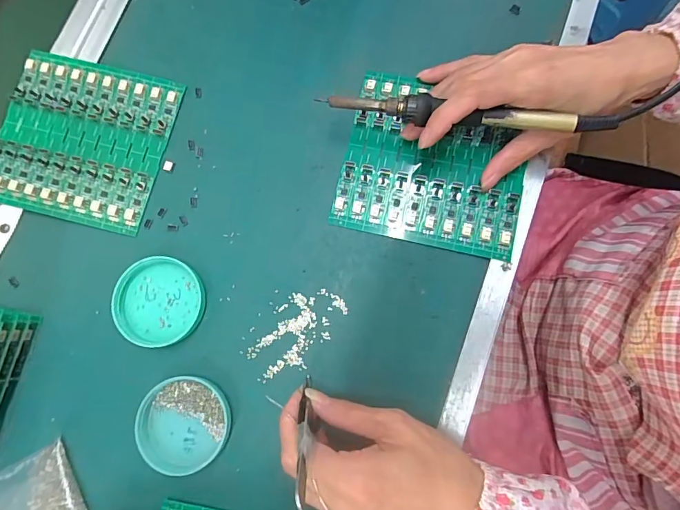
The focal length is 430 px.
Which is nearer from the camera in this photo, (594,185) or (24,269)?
(24,269)

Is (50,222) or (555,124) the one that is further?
(50,222)

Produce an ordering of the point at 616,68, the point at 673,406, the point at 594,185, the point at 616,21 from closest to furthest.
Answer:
the point at 673,406 < the point at 616,68 < the point at 594,185 < the point at 616,21

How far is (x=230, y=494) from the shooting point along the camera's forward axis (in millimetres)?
301

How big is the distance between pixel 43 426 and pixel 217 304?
15.7 cm

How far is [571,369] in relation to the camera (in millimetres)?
389

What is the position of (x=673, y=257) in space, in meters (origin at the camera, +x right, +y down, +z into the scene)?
(0.212, 0.002, 0.273)

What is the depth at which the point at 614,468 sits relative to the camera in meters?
0.370

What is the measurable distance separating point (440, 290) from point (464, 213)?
0.062 metres

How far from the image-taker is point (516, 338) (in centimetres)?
46.7

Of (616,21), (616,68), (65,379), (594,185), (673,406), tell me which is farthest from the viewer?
(616,21)

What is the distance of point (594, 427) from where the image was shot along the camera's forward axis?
1.219 feet

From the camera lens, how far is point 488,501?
245 mm

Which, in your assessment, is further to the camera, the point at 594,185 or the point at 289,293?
the point at 594,185

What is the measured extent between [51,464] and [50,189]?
0.208 meters

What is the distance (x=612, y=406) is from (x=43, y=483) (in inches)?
17.46

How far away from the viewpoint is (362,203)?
1.099ft

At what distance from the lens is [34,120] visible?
358mm

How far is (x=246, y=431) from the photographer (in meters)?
0.311

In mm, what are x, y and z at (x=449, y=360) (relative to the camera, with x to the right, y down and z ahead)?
(79, 76, 311)

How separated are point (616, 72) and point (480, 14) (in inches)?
5.24

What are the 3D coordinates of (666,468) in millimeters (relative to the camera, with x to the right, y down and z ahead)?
(224, 146, 293)

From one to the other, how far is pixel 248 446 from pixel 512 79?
1.024 ft
